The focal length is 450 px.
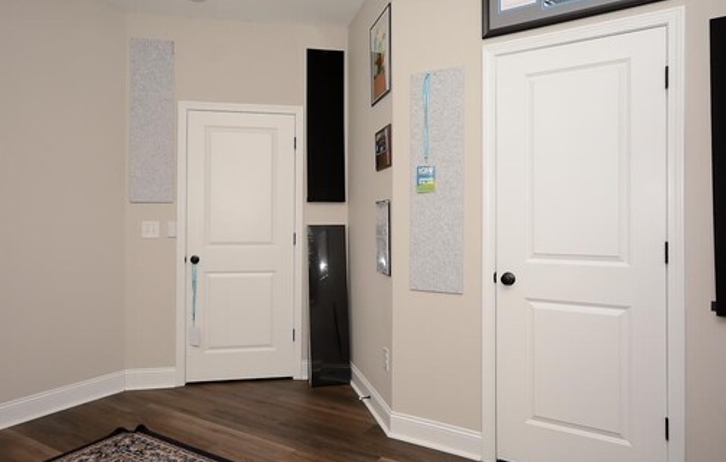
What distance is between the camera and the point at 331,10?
349cm

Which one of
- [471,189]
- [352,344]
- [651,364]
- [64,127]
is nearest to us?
[651,364]

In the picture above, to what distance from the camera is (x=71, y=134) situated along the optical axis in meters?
3.04

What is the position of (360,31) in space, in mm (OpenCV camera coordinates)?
(-31, -1511, 3461)

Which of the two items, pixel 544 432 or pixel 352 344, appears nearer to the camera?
pixel 544 432

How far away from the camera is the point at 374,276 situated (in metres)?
3.11

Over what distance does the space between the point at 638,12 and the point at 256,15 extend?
2.59 metres

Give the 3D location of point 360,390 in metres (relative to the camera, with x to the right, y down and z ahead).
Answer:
(-0.03, 1.19, 3.38)

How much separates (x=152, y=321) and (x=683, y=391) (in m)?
3.29

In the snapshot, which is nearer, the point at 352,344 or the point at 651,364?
the point at 651,364

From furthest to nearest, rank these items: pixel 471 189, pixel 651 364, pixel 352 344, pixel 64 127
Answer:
pixel 352 344, pixel 64 127, pixel 471 189, pixel 651 364

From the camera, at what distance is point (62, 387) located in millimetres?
2942

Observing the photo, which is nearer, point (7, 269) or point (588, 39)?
point (588, 39)

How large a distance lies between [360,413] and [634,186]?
6.75ft

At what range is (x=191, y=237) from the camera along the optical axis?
11.5 feet

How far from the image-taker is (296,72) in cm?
371

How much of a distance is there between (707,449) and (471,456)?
1000mm

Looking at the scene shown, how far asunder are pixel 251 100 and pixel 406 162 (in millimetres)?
1631

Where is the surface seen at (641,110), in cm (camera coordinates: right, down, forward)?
(121, -53, 210)

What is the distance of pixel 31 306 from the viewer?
2.79 m

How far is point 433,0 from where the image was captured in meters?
2.58

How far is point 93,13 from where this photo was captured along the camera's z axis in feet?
10.4

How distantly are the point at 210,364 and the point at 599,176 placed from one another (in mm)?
2955
